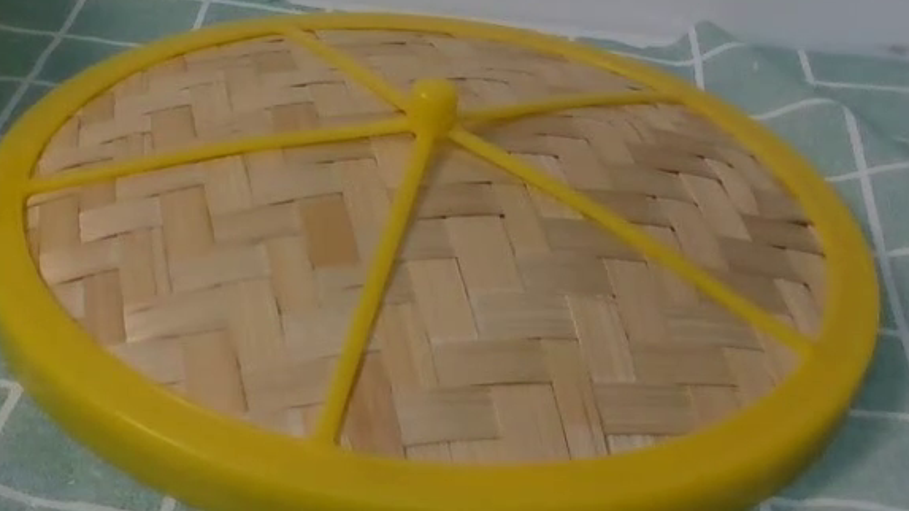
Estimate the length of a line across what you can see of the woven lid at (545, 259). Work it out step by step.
Real span: about 20.8 cm
Opposite edges: (28, 197), (825, 293)
Span in the image = sqrt((825 - 28)^2 + (293 - 197)^2) = 803 px
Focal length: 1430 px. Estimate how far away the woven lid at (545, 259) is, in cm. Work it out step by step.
Depth = focal length * real span / span in the image = 1430 * 20.8 / 803 = 37.0 cm
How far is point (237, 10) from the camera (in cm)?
53.6
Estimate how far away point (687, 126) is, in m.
0.43
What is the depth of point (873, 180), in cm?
45.0
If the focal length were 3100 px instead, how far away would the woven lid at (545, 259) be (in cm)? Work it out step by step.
Depth = focal length * real span / span in the image = 3100 * 20.8 / 803 = 80.3 cm
